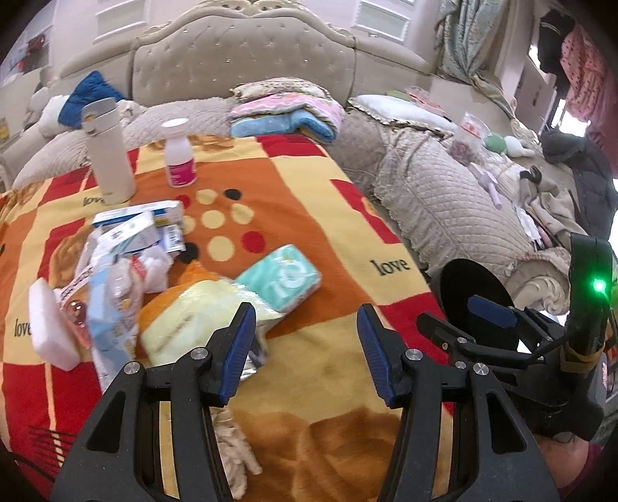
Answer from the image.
Q1. Let me know the depth of the spot at pixel x=469, y=406.
A: 3.4 centimeters
B: 5.2 centimeters
A1. B

Q2. What's the camera's distance to the spot at pixel x=448, y=105?
A: 60.5 centimeters
B: 129.7 centimeters
A2. B

Q3. Depth estimate for the spot at pixel x=143, y=324, please.
A: 65.5 centimeters
B: 7.1 centimeters
C: 14.9 centimeters
D: 31.2 centimeters
A3. C

Q4. So how far is the spot at pixel x=355, y=58 from the spot at pixel x=283, y=455?
A: 191.2 centimeters
B: 328.5 centimeters
A4. A

Q5. Quick one: the spot at pixel x=283, y=455 or the spot at pixel x=220, y=403, which is farther out from the camera?
A: the spot at pixel x=220, y=403
B: the spot at pixel x=283, y=455
A5. B

